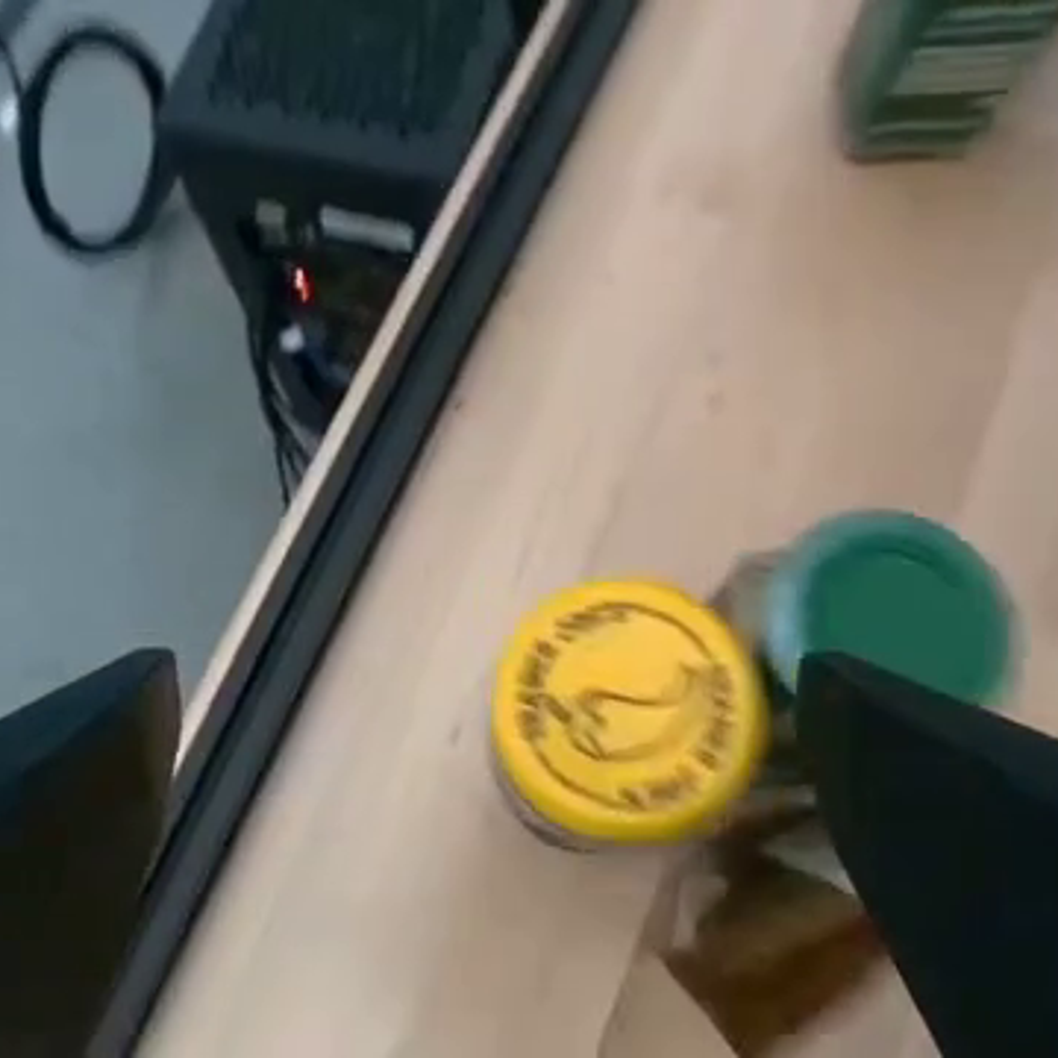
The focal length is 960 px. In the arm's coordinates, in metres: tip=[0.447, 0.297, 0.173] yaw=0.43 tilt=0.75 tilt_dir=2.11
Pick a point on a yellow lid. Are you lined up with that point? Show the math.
Yellow lid: pixel (627, 686)
Where the gripper would land if lowered straight down: (501, 783)
Offset right in the picture ≈ 0.023 m
Offset up in the picture ≈ 0.016 m
Picture right, in the arm's axes = (cos(yaw), sin(yaw)) = (cos(0.43), sin(0.43)) = (0.909, 0.417)
Picture up, in the arm's axes = (-sin(yaw), cos(yaw)) = (-0.417, 0.909)
Move = offset right * picture right + offset up * picture up = 0.023 * (0.909, 0.417) + 0.016 * (-0.417, 0.909) = (0.014, 0.024) m
Goal = tip + move = (0.447, 0.297) + (0.014, 0.024) = (0.461, 0.321) m
Length of the move = sqrt(0.014^2 + 0.024^2) = 0.028 m
Lined up (within 0.02 m)? 0.028 >= 0.02, so no
